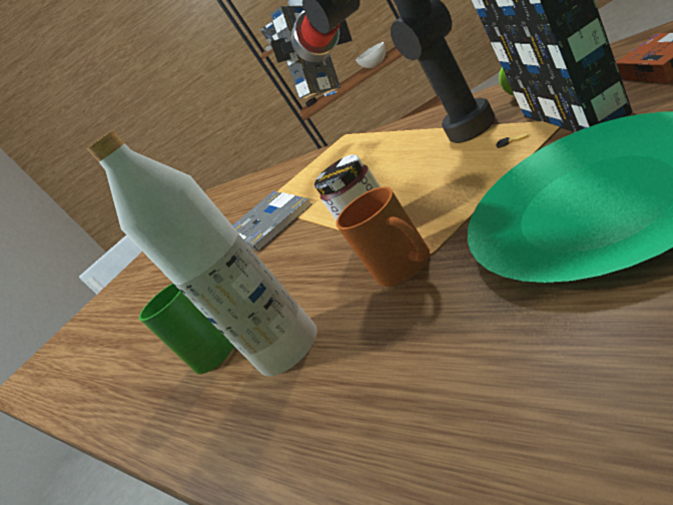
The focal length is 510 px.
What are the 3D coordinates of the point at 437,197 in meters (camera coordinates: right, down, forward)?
(0.141, -0.077, 0.710)

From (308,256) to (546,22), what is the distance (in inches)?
18.16

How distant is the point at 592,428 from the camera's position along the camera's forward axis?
332 mm

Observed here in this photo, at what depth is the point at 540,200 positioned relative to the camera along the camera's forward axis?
55.9 centimetres

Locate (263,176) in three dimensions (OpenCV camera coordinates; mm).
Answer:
(-195, -204, 1389)

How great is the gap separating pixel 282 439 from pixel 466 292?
235 mm

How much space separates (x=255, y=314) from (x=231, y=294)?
0.118 ft

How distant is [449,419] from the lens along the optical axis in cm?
40.7

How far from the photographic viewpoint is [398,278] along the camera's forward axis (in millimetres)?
592

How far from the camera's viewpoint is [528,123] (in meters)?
0.72

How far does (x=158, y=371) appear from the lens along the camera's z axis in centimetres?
80.4

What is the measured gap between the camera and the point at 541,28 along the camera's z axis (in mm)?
559

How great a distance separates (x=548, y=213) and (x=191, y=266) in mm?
376

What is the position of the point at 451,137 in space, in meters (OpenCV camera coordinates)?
(0.184, -0.184, 0.812)

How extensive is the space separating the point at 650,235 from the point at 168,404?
0.61 m

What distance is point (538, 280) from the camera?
1.444 ft

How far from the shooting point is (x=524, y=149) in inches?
26.46

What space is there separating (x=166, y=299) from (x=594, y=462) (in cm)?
58.1
